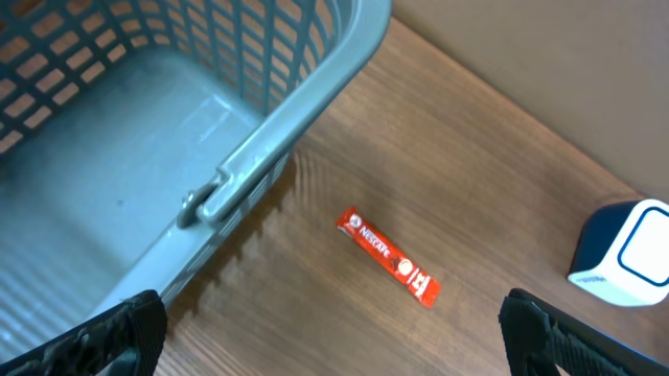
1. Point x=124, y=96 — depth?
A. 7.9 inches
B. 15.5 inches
B
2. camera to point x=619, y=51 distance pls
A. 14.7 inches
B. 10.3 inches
A
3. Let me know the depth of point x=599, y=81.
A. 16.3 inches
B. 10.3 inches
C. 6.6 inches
A
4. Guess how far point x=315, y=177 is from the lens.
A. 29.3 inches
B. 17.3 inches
B
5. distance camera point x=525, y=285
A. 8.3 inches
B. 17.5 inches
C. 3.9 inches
B
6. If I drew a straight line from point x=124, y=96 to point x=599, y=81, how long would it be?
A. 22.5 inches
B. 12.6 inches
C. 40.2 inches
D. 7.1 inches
A
